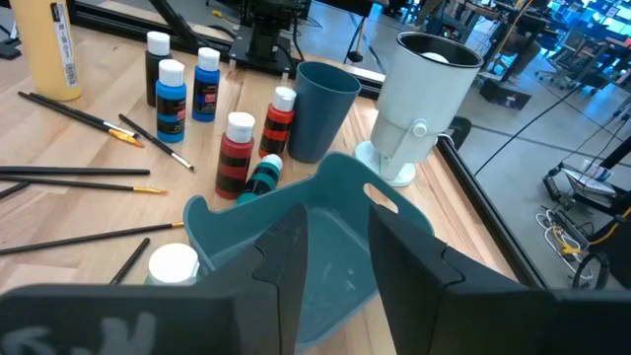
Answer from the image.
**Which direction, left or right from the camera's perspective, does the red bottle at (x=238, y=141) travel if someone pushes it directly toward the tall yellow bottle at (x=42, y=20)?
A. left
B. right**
A. left

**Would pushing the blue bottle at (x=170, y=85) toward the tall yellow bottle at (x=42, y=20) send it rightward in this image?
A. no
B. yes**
A. no

